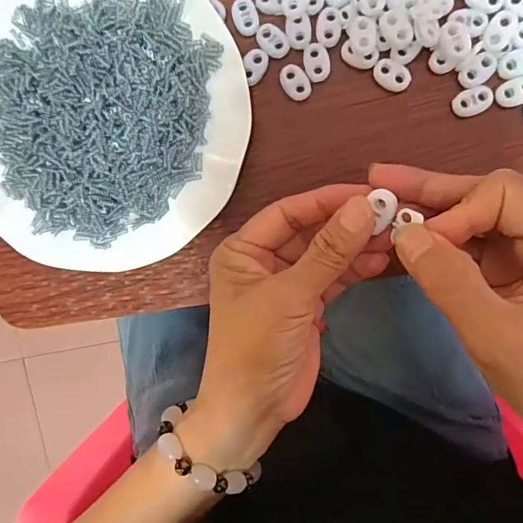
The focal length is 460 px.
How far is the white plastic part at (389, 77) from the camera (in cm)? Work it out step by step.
Edge pixels: (373, 67), (409, 85)
True size ≈ 2.4 cm
Size in the image = √((409 − 373)² + (85 − 67)²) = 40 px
Depth = focal length × true size / size in the image = 460 × 2.4 / 40 = 27.6 cm
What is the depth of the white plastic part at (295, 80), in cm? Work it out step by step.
Edge pixels: (285, 65), (305, 100)
True size ≈ 2.5 cm
Size in the image = √((305 − 285)² + (100 − 65)²) = 40 px
Depth = focal length × true size / size in the image = 460 × 2.5 / 40 = 28.8 cm
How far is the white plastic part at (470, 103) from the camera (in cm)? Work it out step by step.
Edge pixels: (451, 108), (494, 96)
True size ≈ 2.6 cm
Size in the image = √((494 − 451)² + (108 − 96)²) = 45 px
Depth = focal length × true size / size in the image = 460 × 2.6 / 45 = 26.6 cm
